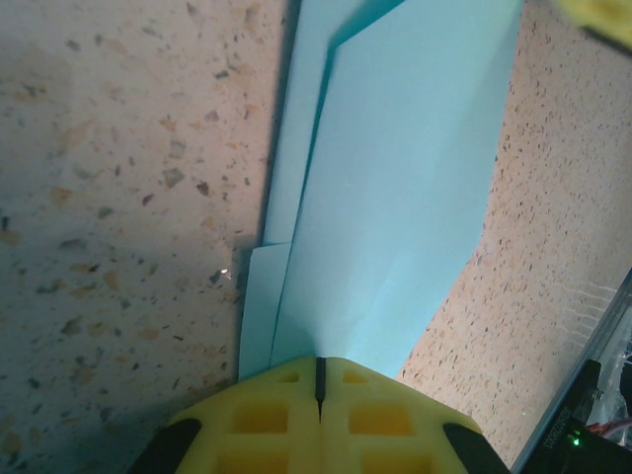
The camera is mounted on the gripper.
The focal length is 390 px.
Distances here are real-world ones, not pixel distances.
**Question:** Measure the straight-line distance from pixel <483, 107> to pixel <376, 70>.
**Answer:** 2.3 inches

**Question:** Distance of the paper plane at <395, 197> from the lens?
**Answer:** 4.0 inches

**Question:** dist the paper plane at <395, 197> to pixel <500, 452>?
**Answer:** 8.2 inches

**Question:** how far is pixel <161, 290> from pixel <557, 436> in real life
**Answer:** 14.0 inches

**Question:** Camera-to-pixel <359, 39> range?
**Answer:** 3.2 inches

